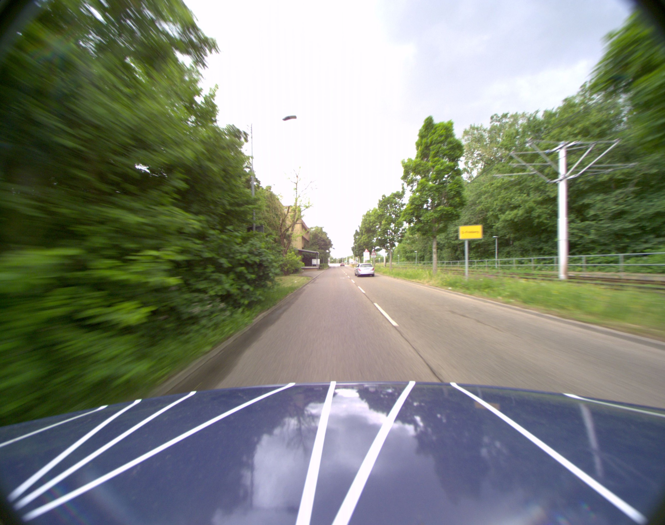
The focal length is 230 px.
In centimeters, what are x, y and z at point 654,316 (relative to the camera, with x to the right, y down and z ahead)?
(591, 94, 430)

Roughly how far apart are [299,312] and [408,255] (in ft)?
223

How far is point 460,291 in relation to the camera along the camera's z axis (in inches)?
402

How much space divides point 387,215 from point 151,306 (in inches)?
1037

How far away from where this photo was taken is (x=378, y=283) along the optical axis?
1721cm

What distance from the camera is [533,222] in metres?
22.1

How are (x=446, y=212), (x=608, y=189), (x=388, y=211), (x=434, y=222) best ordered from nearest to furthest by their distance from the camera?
(x=446, y=212)
(x=434, y=222)
(x=608, y=189)
(x=388, y=211)

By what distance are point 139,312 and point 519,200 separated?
27366mm

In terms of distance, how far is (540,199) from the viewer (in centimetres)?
1984

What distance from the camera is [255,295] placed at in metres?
6.70

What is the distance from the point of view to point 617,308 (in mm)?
5020

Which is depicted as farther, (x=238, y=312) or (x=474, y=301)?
(x=474, y=301)

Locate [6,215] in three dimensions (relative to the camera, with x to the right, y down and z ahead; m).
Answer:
(-3.16, -0.48, 2.25)

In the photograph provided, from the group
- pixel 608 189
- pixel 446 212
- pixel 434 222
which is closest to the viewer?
pixel 446 212

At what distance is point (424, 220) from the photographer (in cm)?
1432

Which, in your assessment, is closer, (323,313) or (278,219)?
(323,313)

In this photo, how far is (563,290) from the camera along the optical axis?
6.86m

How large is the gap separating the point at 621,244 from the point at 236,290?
25284mm

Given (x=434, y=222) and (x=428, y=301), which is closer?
(x=428, y=301)

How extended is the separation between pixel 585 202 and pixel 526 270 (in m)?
7.83

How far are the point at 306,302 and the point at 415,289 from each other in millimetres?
6388

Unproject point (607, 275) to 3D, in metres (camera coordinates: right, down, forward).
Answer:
(17.80, 0.68, 15.17)

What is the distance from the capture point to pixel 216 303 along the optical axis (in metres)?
6.04
